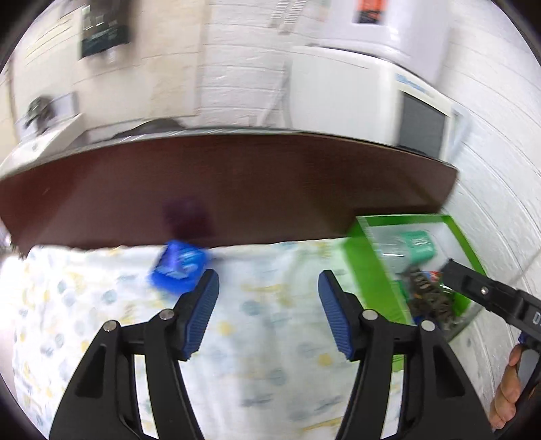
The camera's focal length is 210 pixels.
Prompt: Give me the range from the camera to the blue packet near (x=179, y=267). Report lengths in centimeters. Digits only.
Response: 18.9

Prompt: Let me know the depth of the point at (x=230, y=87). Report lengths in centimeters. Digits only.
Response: 55.4

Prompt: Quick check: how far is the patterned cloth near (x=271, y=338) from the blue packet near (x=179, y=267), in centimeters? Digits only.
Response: 12.4

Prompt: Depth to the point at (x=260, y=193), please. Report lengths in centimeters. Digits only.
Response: 20.7

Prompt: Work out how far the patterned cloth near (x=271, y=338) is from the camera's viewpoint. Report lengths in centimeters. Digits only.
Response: 20.3

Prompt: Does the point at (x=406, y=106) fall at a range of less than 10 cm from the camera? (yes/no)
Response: No

